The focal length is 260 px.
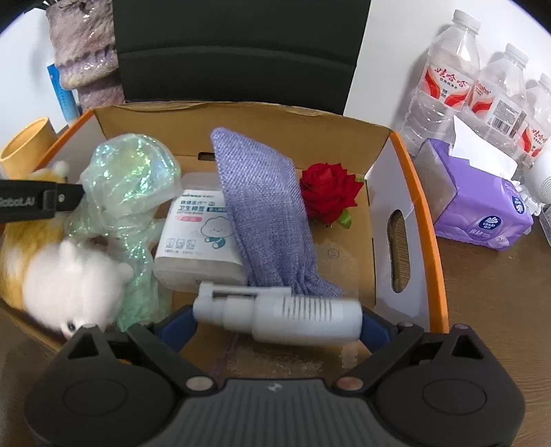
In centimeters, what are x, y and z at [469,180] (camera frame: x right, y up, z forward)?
(18.4, 6.5, 18.5)

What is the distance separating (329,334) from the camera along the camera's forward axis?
12.1 cm

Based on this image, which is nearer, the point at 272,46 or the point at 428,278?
the point at 428,278

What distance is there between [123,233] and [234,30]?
0.608ft

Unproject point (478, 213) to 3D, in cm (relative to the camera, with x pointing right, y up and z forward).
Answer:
(19.5, 3.4, 18.7)

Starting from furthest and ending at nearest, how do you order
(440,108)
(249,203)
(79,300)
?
(440,108) > (249,203) > (79,300)

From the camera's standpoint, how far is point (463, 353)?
69 mm

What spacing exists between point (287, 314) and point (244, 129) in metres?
0.181

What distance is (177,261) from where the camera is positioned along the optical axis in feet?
0.486

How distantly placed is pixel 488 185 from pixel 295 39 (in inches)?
8.90

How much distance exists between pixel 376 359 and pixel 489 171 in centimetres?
26.0

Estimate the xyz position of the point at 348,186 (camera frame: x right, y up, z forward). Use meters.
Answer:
(0.061, 0.052, 0.206)

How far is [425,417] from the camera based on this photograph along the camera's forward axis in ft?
0.127

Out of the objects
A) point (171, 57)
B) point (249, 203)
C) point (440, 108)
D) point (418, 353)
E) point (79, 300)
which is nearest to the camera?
point (418, 353)

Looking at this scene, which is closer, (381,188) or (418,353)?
(418,353)

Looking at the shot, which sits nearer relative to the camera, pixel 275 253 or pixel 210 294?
pixel 210 294

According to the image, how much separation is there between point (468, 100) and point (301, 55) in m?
0.197

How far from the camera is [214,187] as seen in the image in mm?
177

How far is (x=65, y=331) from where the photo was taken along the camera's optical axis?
100mm

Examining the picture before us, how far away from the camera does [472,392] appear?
1.63 inches

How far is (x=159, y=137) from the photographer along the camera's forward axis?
237mm

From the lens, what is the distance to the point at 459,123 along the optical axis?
7.59 inches

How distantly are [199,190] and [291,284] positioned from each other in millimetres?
93
